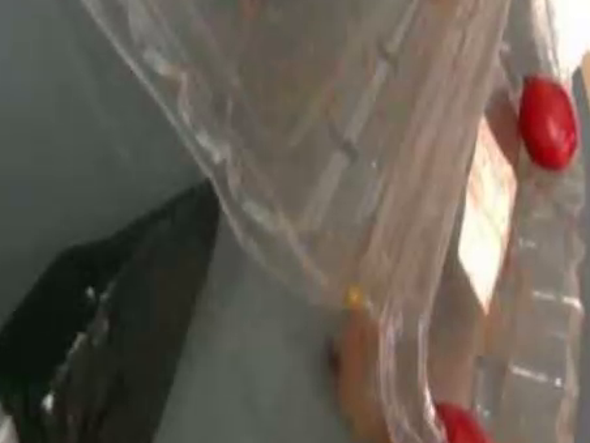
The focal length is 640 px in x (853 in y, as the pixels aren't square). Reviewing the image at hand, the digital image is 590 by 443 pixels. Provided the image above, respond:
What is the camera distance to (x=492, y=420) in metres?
0.205

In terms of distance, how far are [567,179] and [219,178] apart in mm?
180

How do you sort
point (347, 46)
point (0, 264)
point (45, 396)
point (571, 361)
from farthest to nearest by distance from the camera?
point (571, 361) → point (347, 46) → point (0, 264) → point (45, 396)

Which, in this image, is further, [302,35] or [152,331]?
[302,35]

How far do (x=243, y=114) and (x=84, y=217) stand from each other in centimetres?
4.3

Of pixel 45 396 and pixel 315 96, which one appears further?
pixel 315 96

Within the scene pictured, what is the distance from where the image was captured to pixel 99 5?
119 millimetres

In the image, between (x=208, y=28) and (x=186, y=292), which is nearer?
(x=186, y=292)

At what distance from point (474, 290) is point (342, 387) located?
0.236ft

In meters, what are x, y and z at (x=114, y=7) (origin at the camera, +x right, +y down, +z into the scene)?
(-0.032, -0.029, 0.121)

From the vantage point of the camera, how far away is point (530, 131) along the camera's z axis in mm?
260

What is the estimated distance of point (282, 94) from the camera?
0.506 ft

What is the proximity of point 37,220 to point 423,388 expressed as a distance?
75mm

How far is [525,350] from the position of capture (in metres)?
0.216

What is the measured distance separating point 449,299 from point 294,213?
0.070 m

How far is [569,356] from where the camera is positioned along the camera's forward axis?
0.212 m

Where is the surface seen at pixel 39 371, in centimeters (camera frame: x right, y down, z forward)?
(-2.9, 1.3, 8.1)

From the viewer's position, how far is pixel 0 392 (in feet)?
0.262

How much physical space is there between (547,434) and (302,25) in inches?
4.92

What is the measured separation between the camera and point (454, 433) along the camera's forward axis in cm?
15.9

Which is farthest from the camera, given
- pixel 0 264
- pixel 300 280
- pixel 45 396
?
pixel 300 280

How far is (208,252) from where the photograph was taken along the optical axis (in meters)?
0.123

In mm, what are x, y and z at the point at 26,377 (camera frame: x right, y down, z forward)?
(-31, 14, 80)
